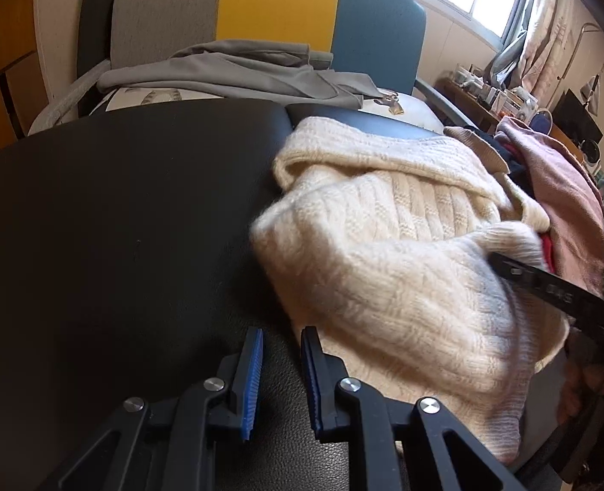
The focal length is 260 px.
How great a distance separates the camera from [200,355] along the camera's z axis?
144 millimetres

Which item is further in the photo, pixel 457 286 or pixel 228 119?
pixel 228 119

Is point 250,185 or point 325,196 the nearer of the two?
point 325,196

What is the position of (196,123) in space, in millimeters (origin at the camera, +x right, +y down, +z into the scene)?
(-136, -164, 302)

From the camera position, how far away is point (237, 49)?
596 mm

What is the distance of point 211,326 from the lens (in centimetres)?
15.7

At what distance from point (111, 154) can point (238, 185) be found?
0.175 meters

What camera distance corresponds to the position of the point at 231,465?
0.105 m

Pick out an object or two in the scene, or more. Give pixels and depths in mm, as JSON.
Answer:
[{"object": "black padded counter", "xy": [106, 221], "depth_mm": 188}]

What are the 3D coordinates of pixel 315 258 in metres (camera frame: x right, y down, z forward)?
(0.007, 0.006, 0.133)

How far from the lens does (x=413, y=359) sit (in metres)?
0.124

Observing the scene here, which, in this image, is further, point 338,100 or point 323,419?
point 338,100

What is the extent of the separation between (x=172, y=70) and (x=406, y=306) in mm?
757

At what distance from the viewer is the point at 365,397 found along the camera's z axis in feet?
0.230

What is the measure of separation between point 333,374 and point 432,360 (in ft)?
0.228

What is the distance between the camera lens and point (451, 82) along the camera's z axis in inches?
41.03

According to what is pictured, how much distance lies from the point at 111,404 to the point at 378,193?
0.241 meters

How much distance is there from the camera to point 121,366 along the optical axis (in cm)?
12.6
